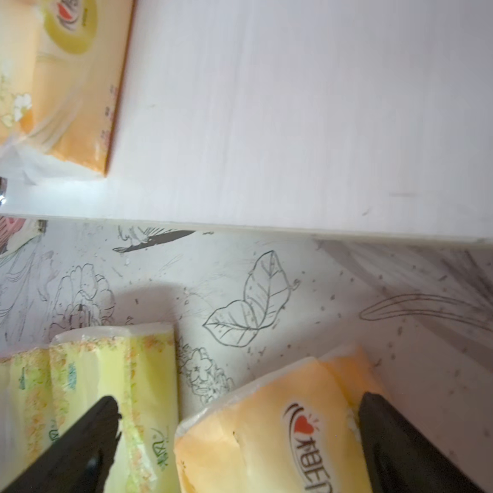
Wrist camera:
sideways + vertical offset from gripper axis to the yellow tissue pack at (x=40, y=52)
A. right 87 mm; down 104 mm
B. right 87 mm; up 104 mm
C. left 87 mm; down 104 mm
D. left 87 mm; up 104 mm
D.
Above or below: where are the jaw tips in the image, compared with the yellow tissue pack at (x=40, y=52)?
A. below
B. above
A.
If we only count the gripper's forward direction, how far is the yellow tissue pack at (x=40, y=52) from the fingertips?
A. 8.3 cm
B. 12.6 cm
A.
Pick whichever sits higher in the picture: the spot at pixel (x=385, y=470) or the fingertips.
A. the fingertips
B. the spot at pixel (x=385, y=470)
A.
